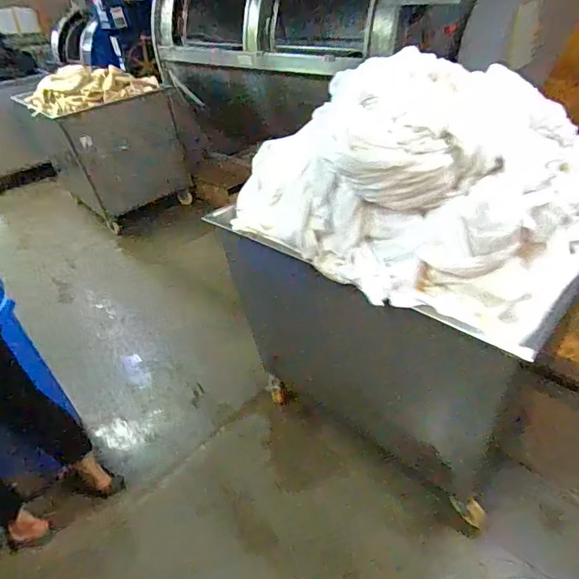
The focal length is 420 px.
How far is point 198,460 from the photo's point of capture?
1679 mm

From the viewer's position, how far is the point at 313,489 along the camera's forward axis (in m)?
1.347

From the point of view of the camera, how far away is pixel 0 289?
58.31 inches

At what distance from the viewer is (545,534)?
1120mm

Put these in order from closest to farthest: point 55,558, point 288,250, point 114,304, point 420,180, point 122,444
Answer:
point 420,180, point 288,250, point 55,558, point 122,444, point 114,304

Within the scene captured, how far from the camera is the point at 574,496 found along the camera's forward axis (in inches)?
46.04

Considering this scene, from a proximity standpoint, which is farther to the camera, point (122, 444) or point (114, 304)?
point (114, 304)

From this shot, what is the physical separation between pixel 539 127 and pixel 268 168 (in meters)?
0.742

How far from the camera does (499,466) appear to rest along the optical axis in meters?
1.198

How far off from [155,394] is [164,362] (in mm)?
230

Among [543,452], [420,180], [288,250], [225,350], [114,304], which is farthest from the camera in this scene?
[114,304]

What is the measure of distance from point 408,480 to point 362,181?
93.2cm

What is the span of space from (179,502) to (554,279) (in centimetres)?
148.8

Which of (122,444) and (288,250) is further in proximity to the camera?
(122,444)

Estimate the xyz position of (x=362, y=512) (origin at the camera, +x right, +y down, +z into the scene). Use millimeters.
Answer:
(232, 704, 1255)

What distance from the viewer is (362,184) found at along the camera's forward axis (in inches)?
36.30

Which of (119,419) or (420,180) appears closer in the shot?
(420,180)

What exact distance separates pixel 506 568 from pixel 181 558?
100.0 cm

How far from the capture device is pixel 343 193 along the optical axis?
99.8cm

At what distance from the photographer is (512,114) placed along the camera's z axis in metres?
0.994

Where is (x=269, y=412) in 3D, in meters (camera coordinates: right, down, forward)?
(-0.074, 0.485, 1.635)

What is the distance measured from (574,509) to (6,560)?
180.7 centimetres

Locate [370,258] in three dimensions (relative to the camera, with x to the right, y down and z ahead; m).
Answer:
(0.189, -0.070, 0.960)
